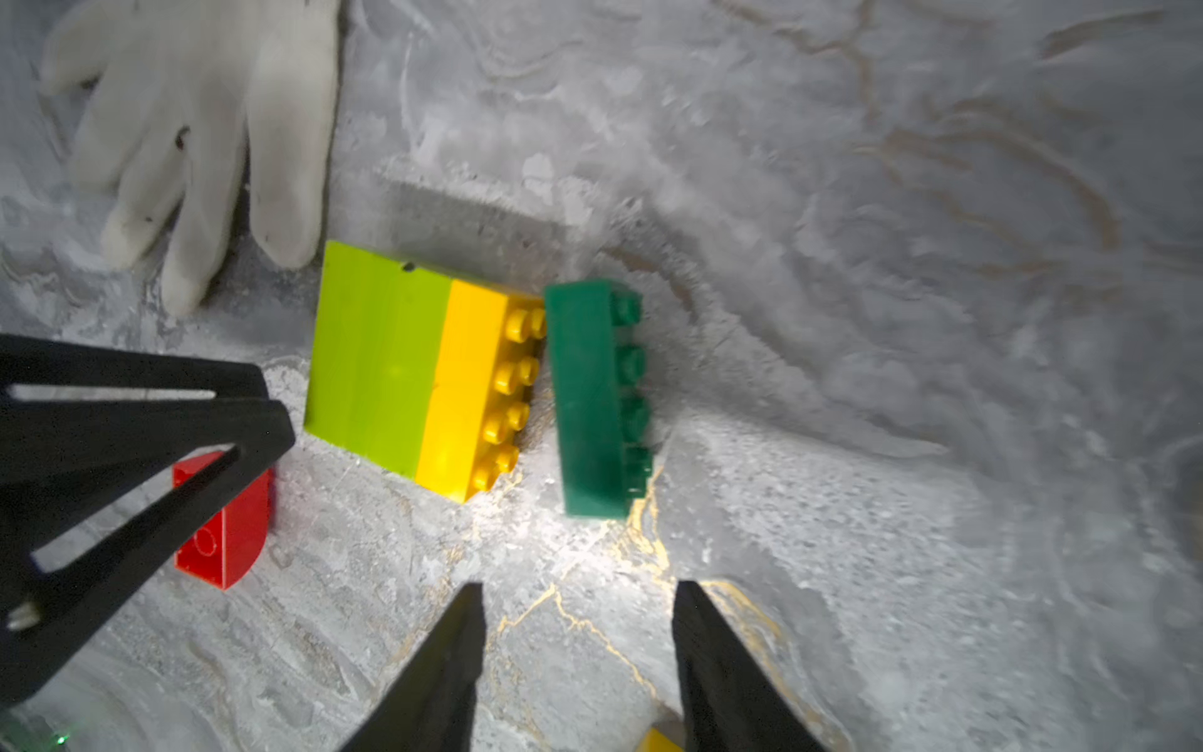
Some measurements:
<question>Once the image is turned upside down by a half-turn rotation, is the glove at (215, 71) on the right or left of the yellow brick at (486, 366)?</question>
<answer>right</answer>
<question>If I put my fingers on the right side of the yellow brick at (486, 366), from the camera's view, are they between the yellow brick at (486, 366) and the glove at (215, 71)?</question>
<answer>no</answer>
